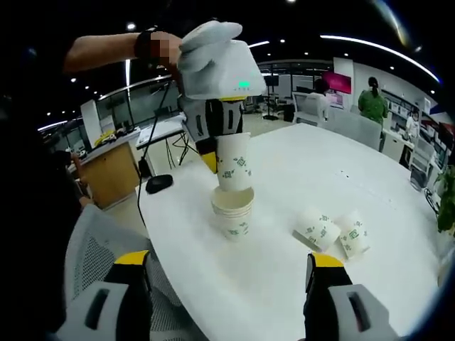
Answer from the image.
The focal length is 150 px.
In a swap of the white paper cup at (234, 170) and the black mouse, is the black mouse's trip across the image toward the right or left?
Right.

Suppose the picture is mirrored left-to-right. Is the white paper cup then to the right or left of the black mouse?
Left.

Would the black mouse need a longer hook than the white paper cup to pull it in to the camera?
Yes.

